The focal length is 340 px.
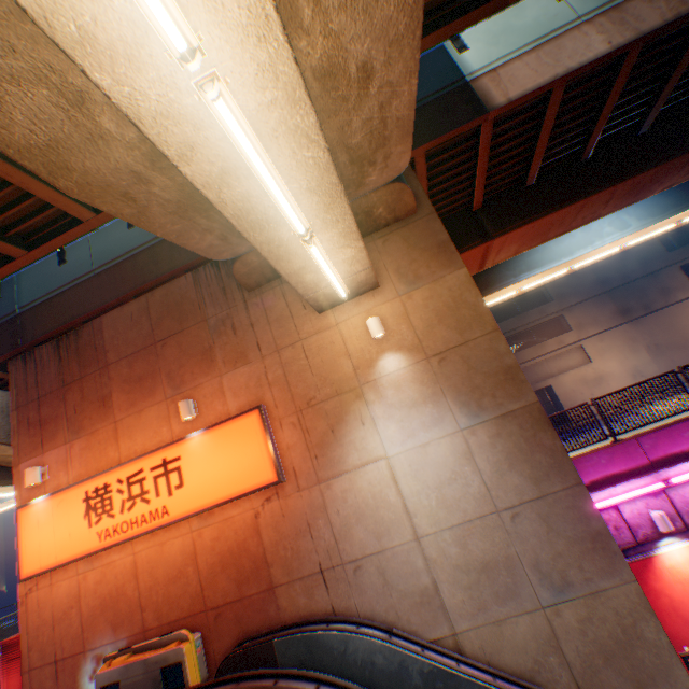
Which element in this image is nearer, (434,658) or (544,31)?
(434,658)

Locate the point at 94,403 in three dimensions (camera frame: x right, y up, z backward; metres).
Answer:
(-6.39, -1.50, -8.79)

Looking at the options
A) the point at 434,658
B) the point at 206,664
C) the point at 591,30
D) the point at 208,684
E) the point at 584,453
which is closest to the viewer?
the point at 208,684

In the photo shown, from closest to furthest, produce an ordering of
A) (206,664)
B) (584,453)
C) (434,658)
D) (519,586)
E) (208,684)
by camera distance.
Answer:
(208,684), (434,658), (519,586), (206,664), (584,453)

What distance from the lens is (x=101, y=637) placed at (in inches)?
287

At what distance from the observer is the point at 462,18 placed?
5980mm

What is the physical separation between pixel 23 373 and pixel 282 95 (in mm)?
11031

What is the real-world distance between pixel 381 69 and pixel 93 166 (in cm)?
348

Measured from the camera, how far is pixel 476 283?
16156mm

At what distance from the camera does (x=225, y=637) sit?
22.0 ft

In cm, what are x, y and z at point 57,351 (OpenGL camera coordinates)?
(-791, -19, -950)

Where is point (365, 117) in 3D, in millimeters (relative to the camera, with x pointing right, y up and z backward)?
(293, 3161, -4805)

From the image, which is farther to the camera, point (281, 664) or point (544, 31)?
point (544, 31)

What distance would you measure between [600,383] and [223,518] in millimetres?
31125

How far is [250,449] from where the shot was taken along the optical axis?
23.9 feet

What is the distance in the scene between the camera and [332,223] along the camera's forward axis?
5.10m

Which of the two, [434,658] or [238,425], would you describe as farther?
[238,425]

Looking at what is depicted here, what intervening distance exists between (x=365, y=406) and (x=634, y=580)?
16.7 ft

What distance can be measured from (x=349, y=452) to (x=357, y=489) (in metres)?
0.70

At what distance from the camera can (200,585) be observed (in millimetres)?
7051

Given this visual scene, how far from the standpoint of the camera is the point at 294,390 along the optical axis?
756 cm

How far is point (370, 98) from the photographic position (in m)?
4.48

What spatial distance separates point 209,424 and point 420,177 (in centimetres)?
822
